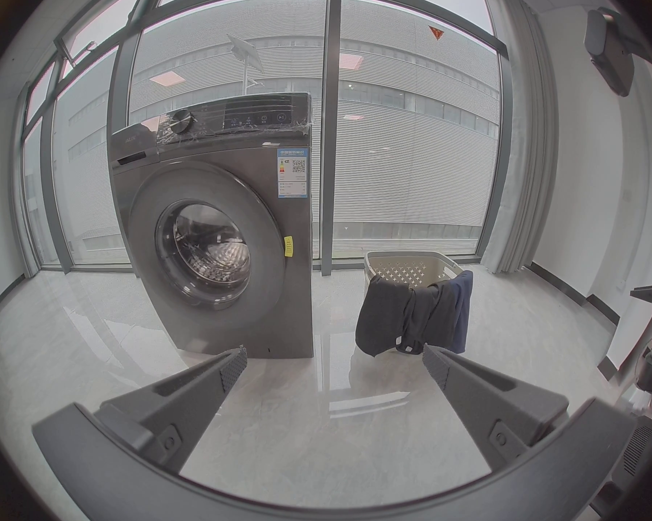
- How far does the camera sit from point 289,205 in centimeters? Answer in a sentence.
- The depth of point 289,205 is 42.2cm.
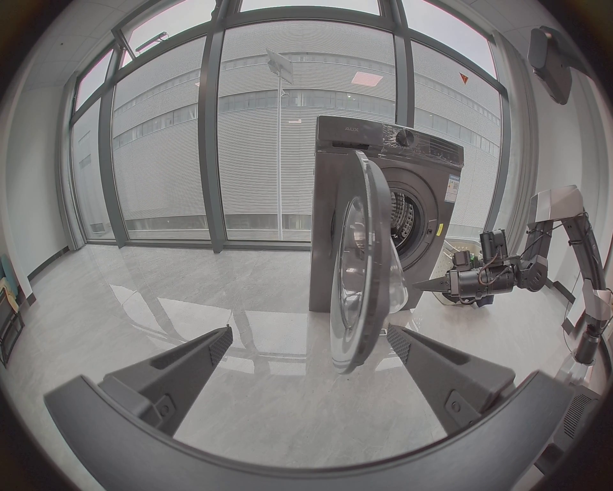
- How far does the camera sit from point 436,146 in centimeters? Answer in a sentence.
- The depth of point 436,146 is 44.2cm.
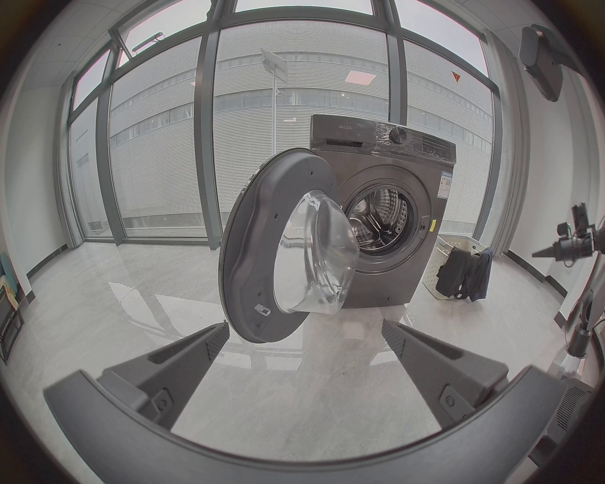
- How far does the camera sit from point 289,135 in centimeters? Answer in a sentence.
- The depth of point 289,135 is 109.7cm.
